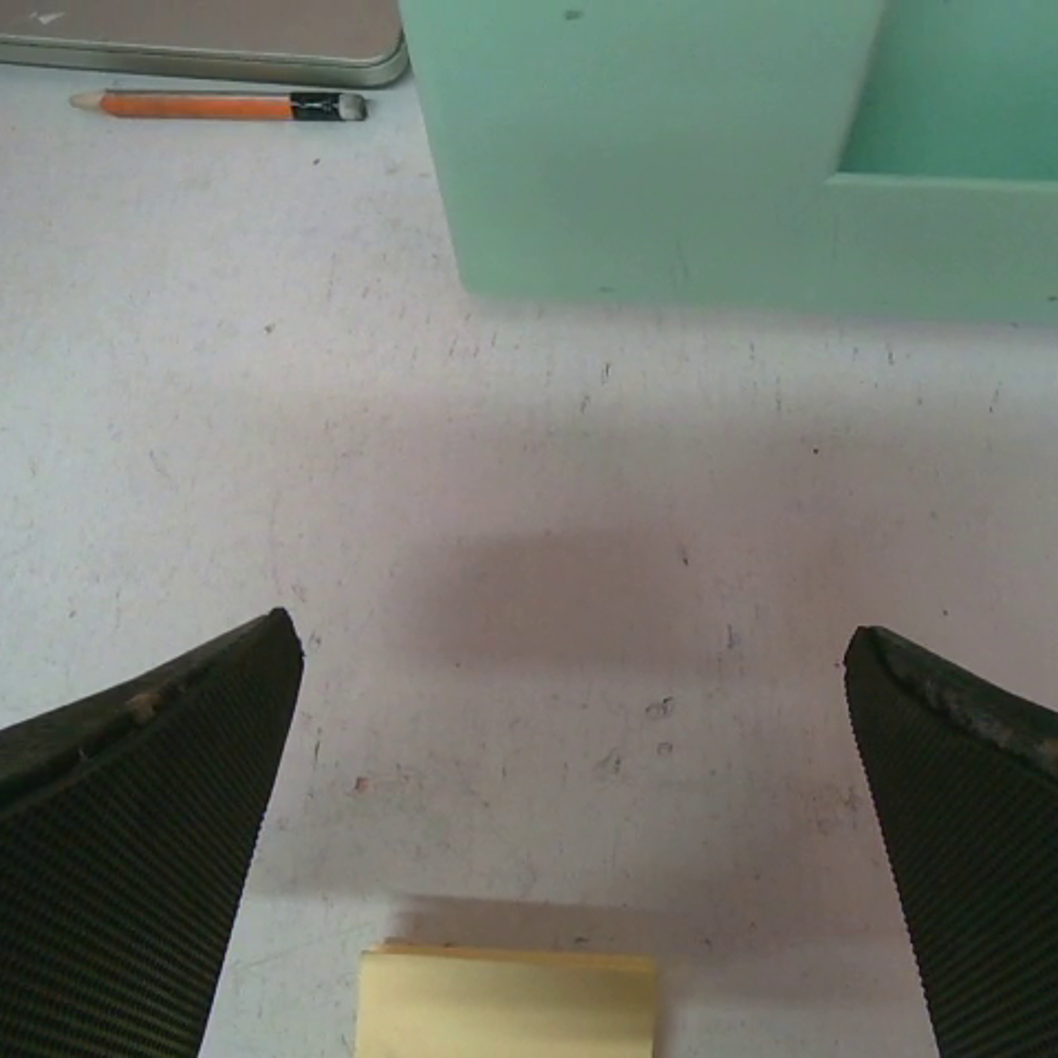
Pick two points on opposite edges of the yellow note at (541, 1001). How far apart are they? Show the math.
True span ≈ 5.1 cm
Opposite edges: (360, 1001), (655, 1001)
Apparent span = 655 - 360 = 295 px
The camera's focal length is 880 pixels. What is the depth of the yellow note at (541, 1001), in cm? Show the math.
Depth = focal length × true span / apparent span = 880 × 5.1 / 295 = 15.2 cm
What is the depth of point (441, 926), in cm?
16.5
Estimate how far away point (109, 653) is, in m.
0.187
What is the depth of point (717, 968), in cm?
16.1
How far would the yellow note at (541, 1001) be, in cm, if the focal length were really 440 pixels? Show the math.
Depth = focal length × true span / apparent span = 440 × 5.1 / 295 = 7.6 cm
